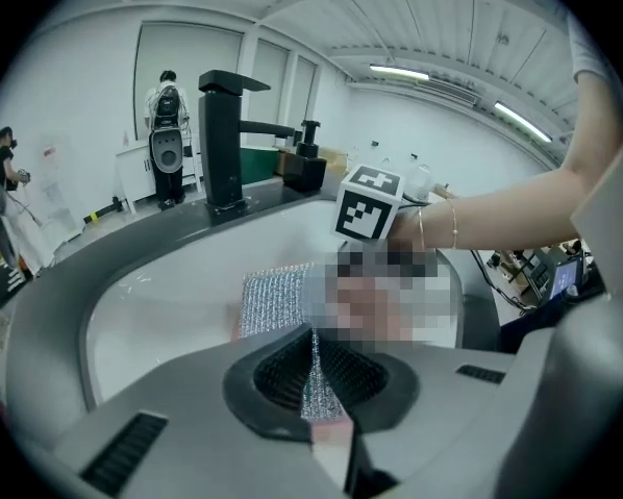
Let me know the depth of the surface at (291,192). -> 11.9 inches
closer one? the surface at (321,181) / the surface at (245,174) -> the surface at (321,181)
Checking: how far is the surface at (187,295) from my camera right now? -> 6.6 inches
